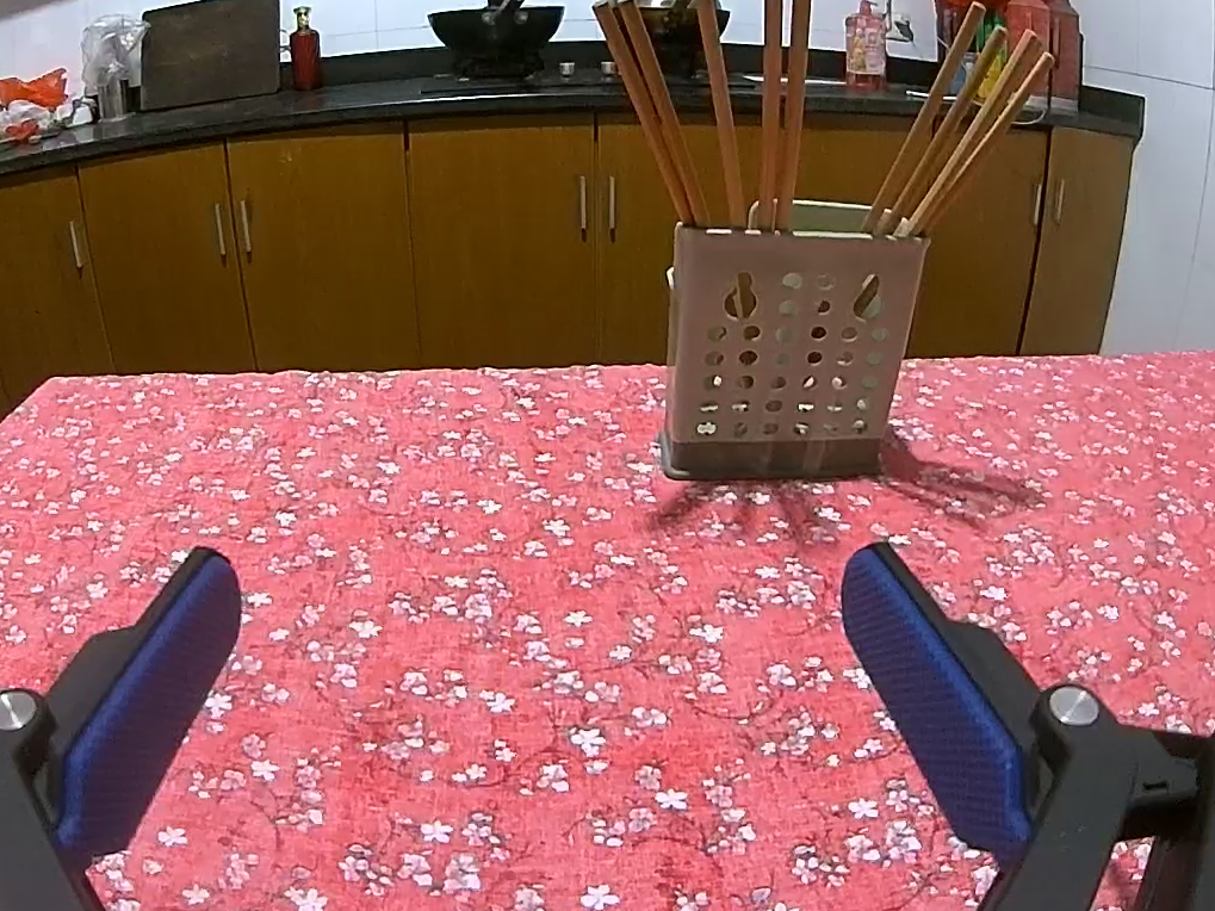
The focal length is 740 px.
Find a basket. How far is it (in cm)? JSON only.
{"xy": [787, 335], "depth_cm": 35.5}
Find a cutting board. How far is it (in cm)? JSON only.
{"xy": [211, 50], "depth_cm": 169.0}
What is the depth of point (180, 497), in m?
0.371
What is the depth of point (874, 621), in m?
0.099
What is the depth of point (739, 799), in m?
0.206
